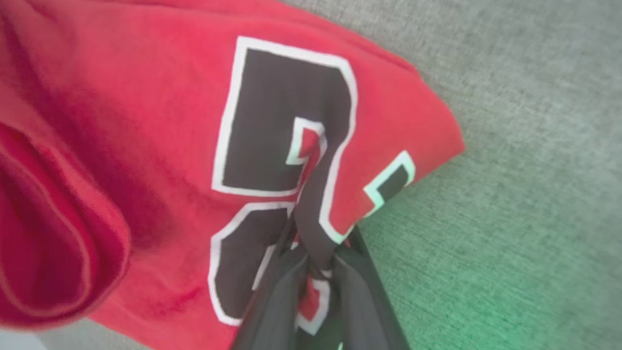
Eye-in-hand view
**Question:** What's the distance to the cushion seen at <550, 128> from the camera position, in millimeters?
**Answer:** Around 84 millimeters.

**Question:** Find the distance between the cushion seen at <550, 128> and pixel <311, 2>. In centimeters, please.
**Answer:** roughly 9.0 centimeters

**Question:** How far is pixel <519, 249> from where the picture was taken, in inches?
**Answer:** 3.5 inches or so.

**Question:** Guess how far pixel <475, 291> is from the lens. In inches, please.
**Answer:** Its depth is about 3.7 inches.

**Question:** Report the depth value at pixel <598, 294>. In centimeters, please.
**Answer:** I'd say 8.4 centimeters.

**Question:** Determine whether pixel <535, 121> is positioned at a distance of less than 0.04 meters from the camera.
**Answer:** No.

